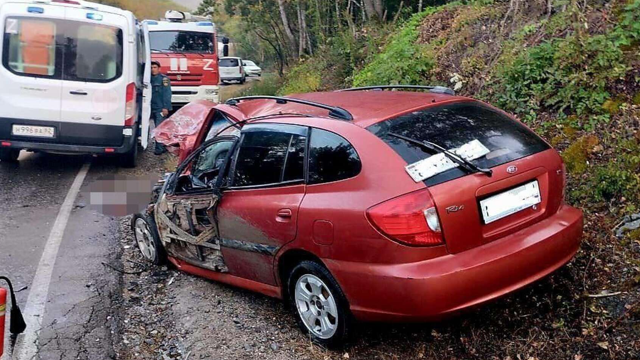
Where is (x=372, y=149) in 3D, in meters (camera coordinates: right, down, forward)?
(0.32, -0.19, 4.17)

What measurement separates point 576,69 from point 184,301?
15.7 feet

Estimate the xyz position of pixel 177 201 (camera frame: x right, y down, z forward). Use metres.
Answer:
(-1.27, 0.20, 5.94)

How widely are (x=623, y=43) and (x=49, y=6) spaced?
7882 millimetres

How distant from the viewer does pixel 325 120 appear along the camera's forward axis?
4.61m

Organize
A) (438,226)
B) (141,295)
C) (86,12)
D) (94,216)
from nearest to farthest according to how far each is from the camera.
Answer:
(438,226), (141,295), (94,216), (86,12)

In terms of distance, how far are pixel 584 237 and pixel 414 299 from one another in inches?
78.6

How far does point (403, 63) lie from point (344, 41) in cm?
494

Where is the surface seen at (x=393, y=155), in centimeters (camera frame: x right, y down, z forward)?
(45, -15, 408)

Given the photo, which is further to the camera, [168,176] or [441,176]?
[168,176]

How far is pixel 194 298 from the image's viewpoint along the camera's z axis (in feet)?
18.6

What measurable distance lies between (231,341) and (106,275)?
2.00 meters

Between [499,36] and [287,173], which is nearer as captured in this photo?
[287,173]

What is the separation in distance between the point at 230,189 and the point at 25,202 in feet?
15.3

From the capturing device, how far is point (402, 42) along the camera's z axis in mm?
11236

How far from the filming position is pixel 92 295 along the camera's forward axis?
5.73 meters

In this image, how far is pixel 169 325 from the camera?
5.21 meters

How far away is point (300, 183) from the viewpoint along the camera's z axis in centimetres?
452

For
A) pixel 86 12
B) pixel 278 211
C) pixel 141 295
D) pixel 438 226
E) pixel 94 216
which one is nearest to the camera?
pixel 438 226

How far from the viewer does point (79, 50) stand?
10.0 metres

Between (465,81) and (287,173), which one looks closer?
(287,173)

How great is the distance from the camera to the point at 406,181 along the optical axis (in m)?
3.94

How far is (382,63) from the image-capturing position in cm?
1092
